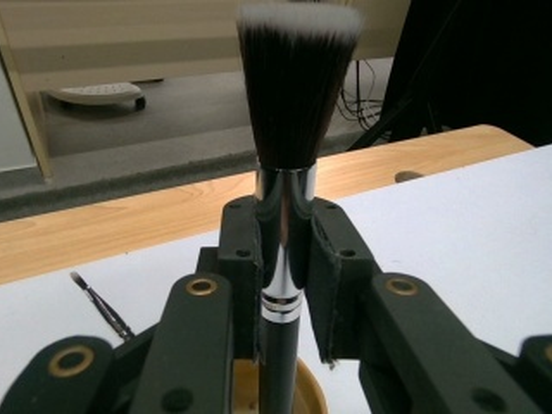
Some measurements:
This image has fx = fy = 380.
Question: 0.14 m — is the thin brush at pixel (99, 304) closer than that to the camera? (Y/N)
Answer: N

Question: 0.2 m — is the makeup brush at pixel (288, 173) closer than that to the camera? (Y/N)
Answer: Y

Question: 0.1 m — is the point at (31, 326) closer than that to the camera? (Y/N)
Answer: N

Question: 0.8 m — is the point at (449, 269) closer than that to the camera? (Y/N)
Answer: Y

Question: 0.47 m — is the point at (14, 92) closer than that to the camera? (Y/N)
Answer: N

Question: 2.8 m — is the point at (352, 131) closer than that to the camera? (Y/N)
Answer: Y

